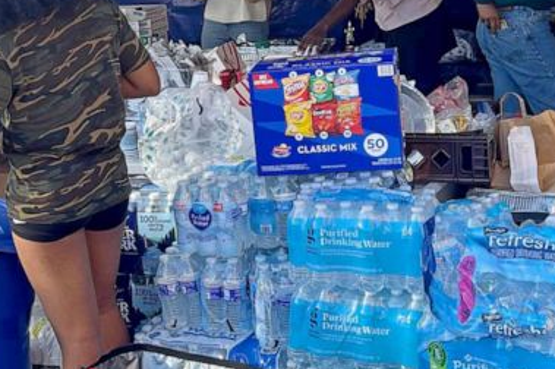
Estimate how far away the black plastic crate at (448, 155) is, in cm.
390.2
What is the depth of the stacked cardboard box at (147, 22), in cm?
696.1
